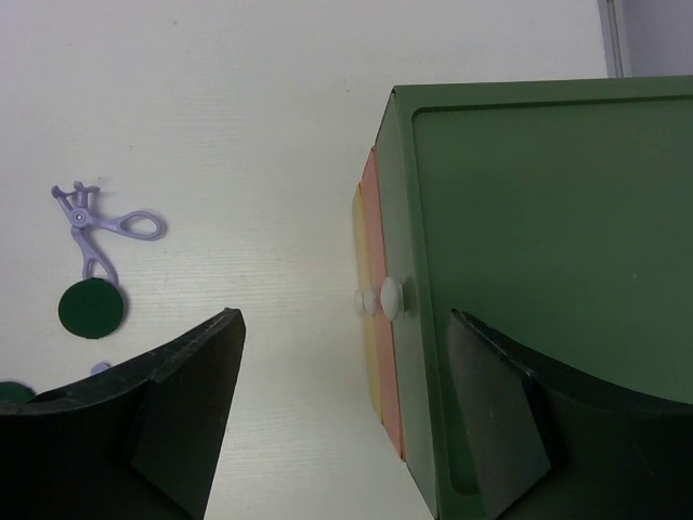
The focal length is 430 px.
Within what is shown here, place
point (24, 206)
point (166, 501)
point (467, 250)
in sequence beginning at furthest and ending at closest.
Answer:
point (24, 206) > point (467, 250) > point (166, 501)

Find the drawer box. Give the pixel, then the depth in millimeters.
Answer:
[531,217], 187 millimeters

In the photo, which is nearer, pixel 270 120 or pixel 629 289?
pixel 629 289

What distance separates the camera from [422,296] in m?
0.178

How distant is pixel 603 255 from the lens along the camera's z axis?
18.8cm

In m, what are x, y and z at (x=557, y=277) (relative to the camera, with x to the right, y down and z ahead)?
(0.094, 0.009, 0.185)

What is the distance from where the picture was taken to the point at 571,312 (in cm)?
18.5

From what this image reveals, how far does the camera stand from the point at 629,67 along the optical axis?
0.446 m

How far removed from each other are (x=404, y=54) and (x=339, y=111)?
3.49 inches

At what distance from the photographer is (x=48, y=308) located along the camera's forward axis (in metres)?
0.369

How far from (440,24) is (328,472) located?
44.2cm

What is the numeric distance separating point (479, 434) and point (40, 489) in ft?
0.314

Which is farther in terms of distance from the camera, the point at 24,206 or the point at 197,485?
the point at 24,206

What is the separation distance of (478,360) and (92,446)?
0.087m

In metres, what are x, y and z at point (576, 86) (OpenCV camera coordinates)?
(0.105, -0.077, 0.189)

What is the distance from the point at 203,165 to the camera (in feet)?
1.291

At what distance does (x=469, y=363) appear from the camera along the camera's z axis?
11.9cm

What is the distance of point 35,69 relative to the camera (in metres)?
0.390
